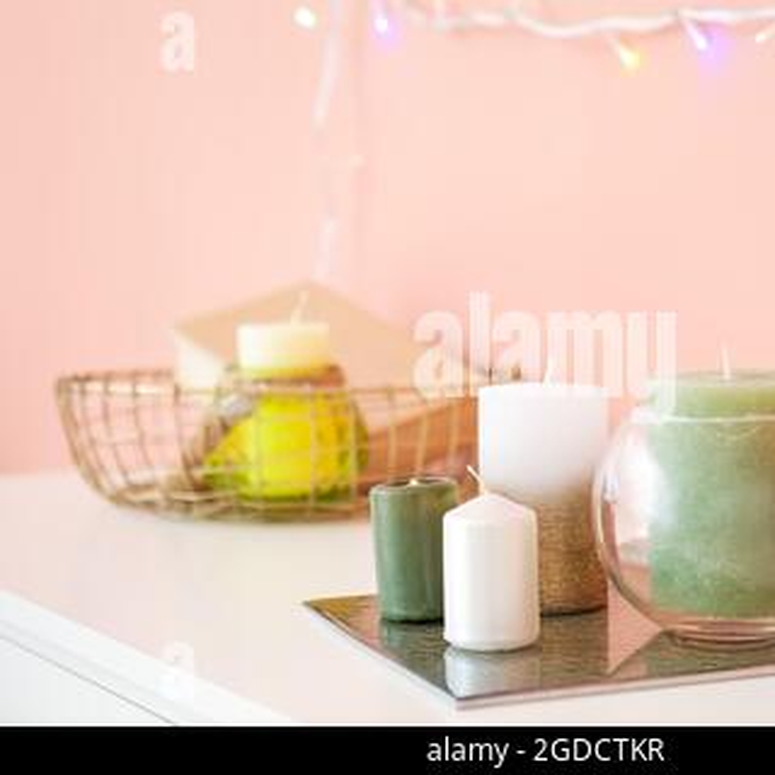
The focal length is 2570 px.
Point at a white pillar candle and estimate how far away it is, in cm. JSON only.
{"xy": [550, 478], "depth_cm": 142.3}
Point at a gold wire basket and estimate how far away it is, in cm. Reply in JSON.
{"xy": [192, 425], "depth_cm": 194.1}
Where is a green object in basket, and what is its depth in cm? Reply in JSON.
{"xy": [291, 449], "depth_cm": 180.3}
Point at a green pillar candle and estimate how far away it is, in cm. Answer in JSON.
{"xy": [732, 492], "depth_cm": 129.5}
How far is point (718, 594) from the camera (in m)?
1.304
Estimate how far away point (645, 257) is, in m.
1.800
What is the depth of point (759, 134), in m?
1.677
